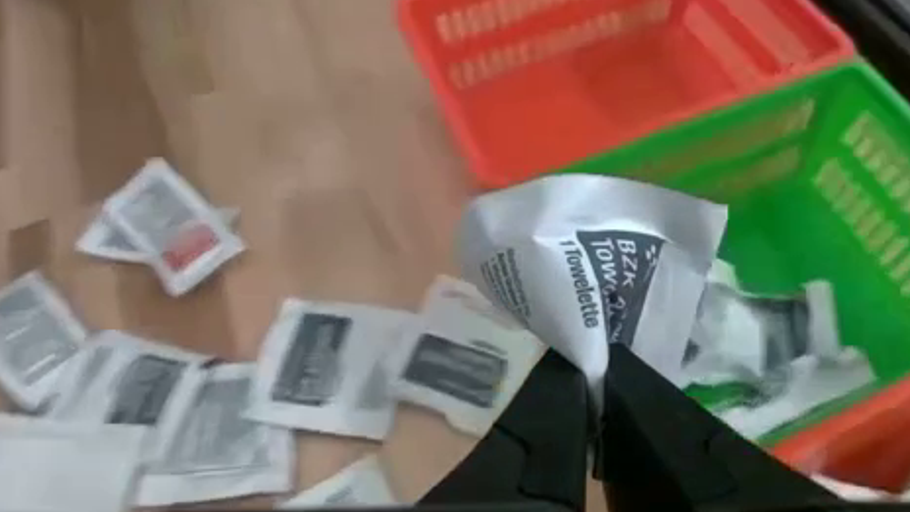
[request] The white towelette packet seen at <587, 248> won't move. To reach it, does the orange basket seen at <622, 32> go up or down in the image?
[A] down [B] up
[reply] [A]
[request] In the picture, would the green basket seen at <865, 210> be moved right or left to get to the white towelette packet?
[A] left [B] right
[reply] [A]
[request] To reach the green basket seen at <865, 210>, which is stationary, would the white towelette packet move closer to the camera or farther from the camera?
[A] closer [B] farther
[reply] [B]
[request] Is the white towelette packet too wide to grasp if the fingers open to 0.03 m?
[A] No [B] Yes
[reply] [B]
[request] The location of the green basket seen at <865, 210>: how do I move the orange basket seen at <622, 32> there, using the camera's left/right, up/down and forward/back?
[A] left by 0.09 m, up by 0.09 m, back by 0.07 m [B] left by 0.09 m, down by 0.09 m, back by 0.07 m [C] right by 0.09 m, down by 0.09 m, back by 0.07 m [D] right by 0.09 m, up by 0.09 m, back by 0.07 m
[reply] [C]
